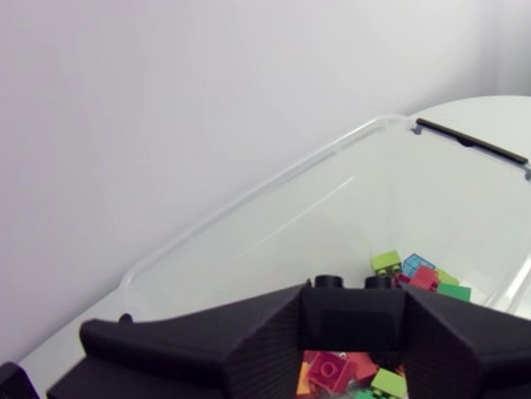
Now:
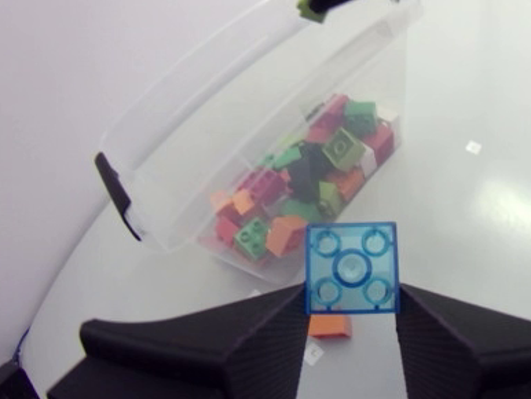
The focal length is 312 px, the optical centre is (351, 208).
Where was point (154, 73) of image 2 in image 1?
[198, 158]
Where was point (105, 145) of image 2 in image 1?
[132, 294]
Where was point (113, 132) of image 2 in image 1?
[144, 276]
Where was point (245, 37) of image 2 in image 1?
[332, 176]
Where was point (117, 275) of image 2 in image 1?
hidden
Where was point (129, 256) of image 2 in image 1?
hidden
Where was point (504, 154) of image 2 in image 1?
out of view
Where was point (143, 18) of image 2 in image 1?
[197, 88]
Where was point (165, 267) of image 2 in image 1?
out of view
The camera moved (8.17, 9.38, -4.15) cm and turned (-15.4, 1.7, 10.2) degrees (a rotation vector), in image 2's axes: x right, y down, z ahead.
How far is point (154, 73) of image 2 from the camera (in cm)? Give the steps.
In image 1: (198, 158)
Lens distortion: too large to triangulate
Depth by eye ≈ 42.2 cm
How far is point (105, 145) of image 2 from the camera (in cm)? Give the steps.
In image 1: (132, 294)
Lens distortion: too large to triangulate
Depth by eye ≈ 21.3 cm
